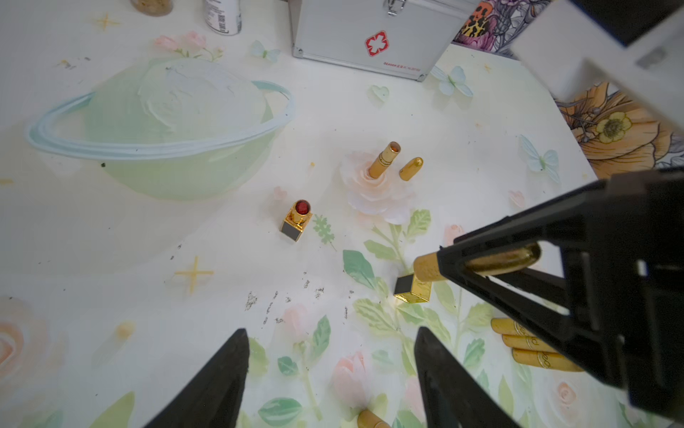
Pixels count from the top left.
| the square lipstick @ x=295, y=220 depth (from camera) (centimetres) | 23.8 |
| est. distance the silver case @ x=369, y=37 to the square lipstick @ x=295, y=220 (centimetres) | 30.5 |
| camera-to-silver case @ x=369, y=37 distance (centimetres) | 37.2 |
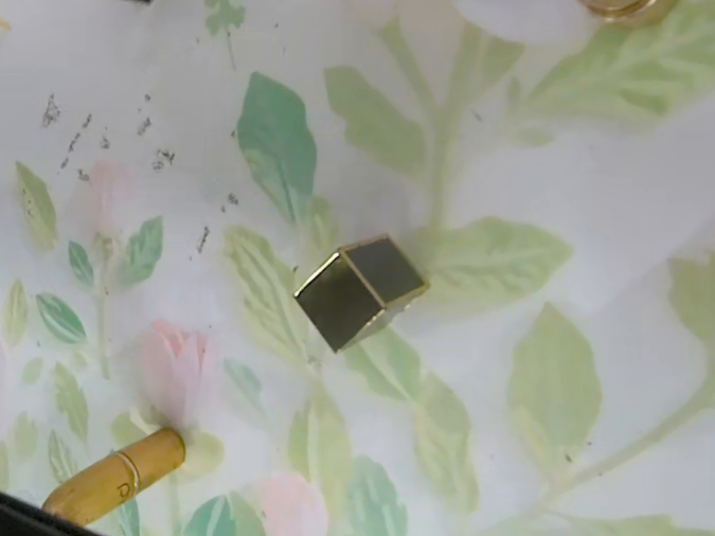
| the square cap @ x=361, y=291 depth (from camera) (centimetres) | 22.3 |
| est. distance pixel x=155, y=463 to the square cap @ x=361, y=291 (centimetres) | 13.1 |
| camera-to-pixel x=160, y=158 distance (centimetres) | 29.1 |
